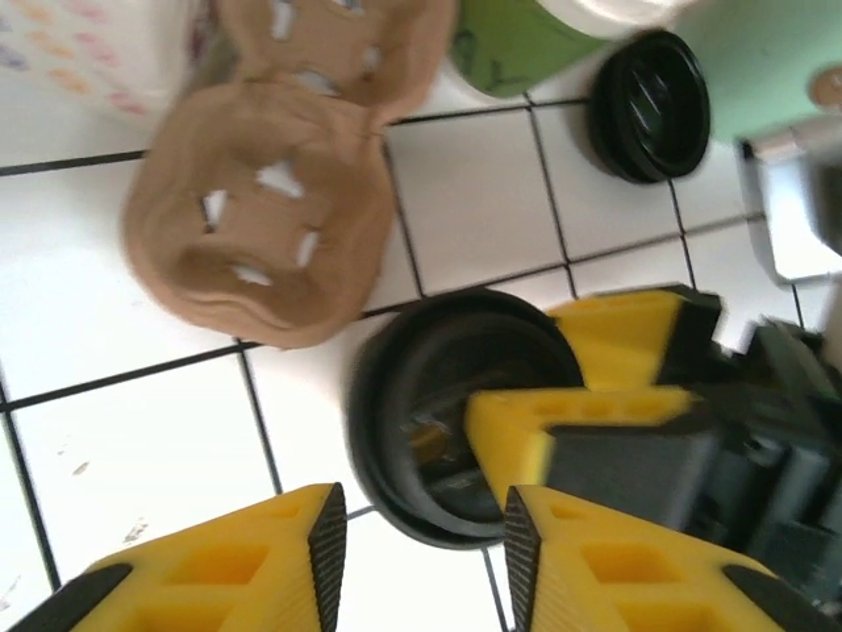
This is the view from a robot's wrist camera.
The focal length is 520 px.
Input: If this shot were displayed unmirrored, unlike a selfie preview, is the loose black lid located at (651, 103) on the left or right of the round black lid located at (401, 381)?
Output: right
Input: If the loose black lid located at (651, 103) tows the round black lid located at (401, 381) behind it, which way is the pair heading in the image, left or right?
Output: right
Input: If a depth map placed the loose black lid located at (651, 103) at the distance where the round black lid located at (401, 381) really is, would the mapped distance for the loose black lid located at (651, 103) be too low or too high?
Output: too low
